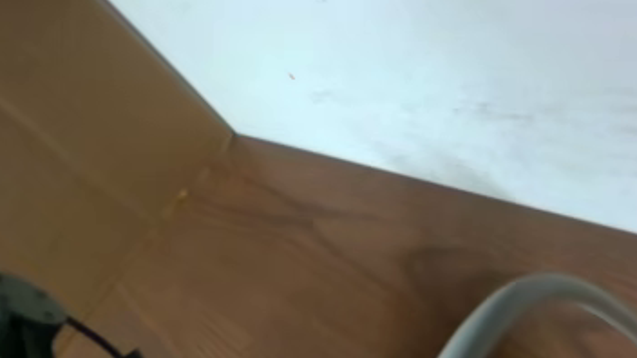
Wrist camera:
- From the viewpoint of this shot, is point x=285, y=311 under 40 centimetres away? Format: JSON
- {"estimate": false}
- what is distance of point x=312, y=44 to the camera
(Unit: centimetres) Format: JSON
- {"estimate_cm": 62.1}
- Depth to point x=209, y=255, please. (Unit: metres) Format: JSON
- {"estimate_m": 0.888}
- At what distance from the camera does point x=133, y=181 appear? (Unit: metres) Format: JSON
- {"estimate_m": 0.999}
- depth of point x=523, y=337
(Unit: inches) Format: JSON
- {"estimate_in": 20.5}
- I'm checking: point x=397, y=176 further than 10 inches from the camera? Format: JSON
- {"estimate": true}
